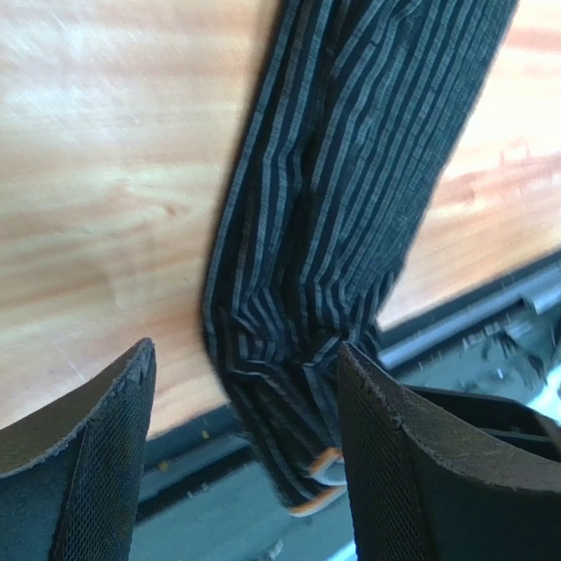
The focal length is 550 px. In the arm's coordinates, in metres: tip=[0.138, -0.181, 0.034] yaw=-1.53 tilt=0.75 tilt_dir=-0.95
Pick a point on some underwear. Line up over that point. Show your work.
Underwear: pixel (360, 191)
Going straight down, the gripper lands at: (185, 306)
Offset right in the image: about 0.068 m
Offset up in the image: about 0.026 m
Image right, in the arm's axes = (cos(yaw), sin(yaw)) = (cos(-1.53), sin(-1.53)) = (0.041, -0.999)
Image up, in the arm's axes = (-sin(yaw), cos(yaw)) = (0.999, 0.041)
Move = offset right * image right + offset up * image up = 0.068 * (0.041, -0.999) + 0.026 * (0.999, 0.041) = (0.029, -0.067) m
Goal = tip + move = (0.138, -0.181) + (0.029, -0.067) = (0.167, -0.248) m
Distance to move = sqrt(0.029^2 + (-0.067)^2) = 0.073 m
Lined up before the move (within 0.02 m)? 0.073 >= 0.02, so no
